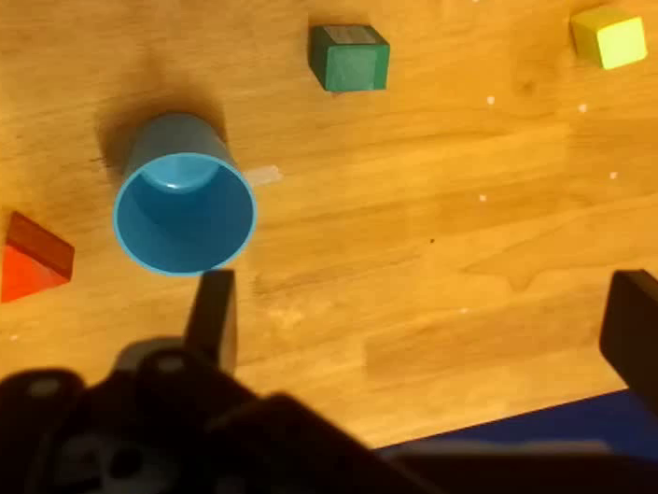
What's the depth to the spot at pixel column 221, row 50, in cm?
Depth: 42.7 cm.
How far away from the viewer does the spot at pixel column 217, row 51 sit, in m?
0.427 m.
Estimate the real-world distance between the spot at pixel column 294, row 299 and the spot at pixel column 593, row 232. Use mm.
approx 253 mm
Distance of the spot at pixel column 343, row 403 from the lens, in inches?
Somewhere near 24.2 in.
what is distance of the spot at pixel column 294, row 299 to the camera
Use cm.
Looks like 54.2 cm.
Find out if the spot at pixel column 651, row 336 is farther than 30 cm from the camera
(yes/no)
No
